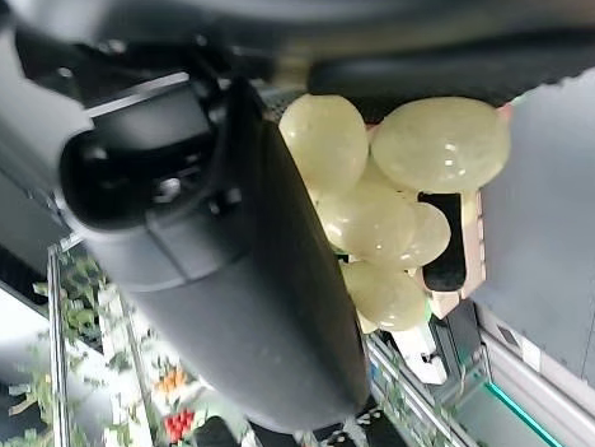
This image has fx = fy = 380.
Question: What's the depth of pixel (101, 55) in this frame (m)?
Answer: 0.055 metres

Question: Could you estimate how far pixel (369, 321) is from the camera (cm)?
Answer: 12.2 centimetres

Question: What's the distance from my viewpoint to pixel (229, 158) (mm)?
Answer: 54 millimetres

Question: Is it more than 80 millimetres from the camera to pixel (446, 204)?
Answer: yep

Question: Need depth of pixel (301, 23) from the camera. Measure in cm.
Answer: 4.8 centimetres

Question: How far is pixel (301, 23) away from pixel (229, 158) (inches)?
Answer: 0.8 inches

